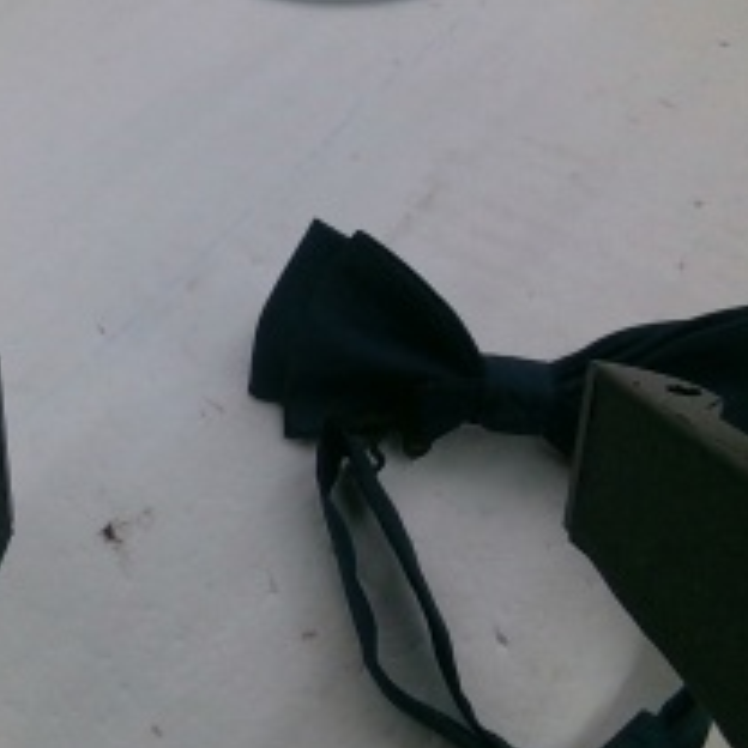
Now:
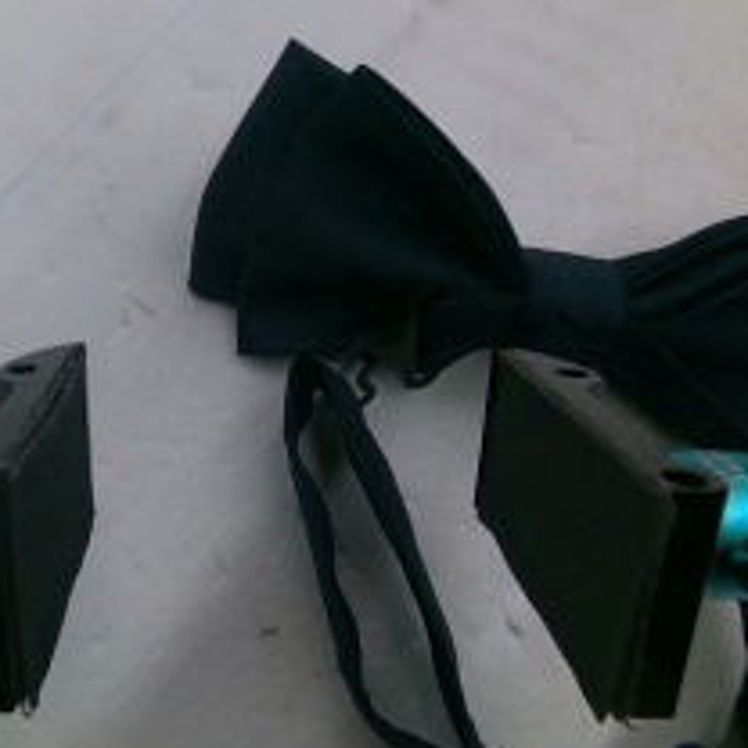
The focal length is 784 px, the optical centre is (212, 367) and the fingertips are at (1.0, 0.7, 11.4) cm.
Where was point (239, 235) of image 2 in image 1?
[283, 349]
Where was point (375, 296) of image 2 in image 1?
[381, 391]
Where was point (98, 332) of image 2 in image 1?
[183, 423]
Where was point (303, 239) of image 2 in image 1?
[327, 346]
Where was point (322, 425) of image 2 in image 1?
[347, 486]
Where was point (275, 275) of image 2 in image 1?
[306, 372]
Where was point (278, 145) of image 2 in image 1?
[308, 284]
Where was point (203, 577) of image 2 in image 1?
[258, 593]
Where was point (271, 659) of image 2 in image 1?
[310, 655]
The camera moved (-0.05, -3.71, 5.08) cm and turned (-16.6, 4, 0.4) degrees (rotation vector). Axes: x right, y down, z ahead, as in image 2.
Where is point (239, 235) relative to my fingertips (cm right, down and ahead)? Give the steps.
In image 1: (283, 349)
Lens distortion: small
Without the rotation = (283, 349) rotated by (16.6, -4, -0.4) degrees = (229, 114)
Parallax in y = 114 - 235 = -121 px
Pixels from centre = 114 - 367 = -253 px
Depth = (focal length * move down - pixels from centre * move ahead) / parallax = (784 * (-3.71) - (-253) * 5.08) / (-121) = (-2908.64 - (-1285.24)) / (-121) = -1623.4 / (-121) = 13.4 cm
Right of the camera = (x - centre x) * depth / focal length = (239 - 212) * 13.4 / 784 = 0.5 cm
Down from the camera = (y - centre y) * depth / focal length = (235 - 367) * 13.4 / 784 = -2.3 cm
Offset = (right, down, depth) - fingertips = (0.5, -2.3, 13.4) - (1.0, 0.7, 11.4) = (-0.5, -3.0, 2.0) cm
Is that point where the fingertips would close? no
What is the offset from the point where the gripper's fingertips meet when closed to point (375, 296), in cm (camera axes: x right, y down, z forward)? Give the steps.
In image 1: (381, 391)
Lens distortion: small
Without the rotation = (381, 391) rotated by (16.6, -4, -0.4) degrees = (328, 159)
Parallax in y = 159 - 296 = -137 px
Pixels from centre = 159 - 367 = -208 px
Depth = (focal length * move down - pixels from centre * move ahead) / parallax = (784 * (-3.71) - (-208) * 5.08) / (-137) = (-2908.64 - (-1056.64)) / (-137) = -1852 / (-137) = 13.5 cm
Right of the camera = (x - centre x) * depth / focal length = (375 - 212) * 13.5 / 784 = 2.8 cm
Down from the camera = (y - centre y) * depth / focal length = (296 - 367) * 13.5 / 784 = -1.2 cm
Offset = (right, down, depth) - fingertips = (2.8, -1.2, 13.5) - (1.0, 0.7, 11.4) = (1.8, -1.9, 2.1) cm
Is that point where the fingertips would close? no
